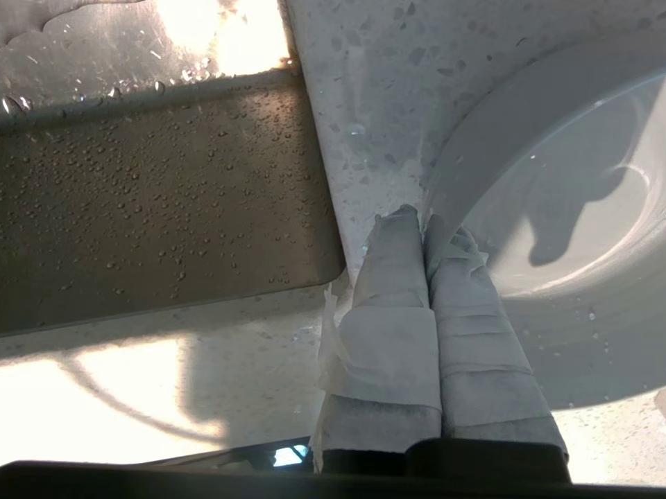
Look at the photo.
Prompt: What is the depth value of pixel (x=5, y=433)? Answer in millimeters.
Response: Around 234 millimetres.

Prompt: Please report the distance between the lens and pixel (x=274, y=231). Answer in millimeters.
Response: Close to 227 millimetres.

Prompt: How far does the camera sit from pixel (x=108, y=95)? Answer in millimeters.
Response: Close to 343 millimetres.

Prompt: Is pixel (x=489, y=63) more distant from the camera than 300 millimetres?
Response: No.

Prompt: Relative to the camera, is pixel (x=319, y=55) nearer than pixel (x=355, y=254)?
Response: Yes.

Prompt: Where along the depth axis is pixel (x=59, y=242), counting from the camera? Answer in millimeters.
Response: It's 255 millimetres away.

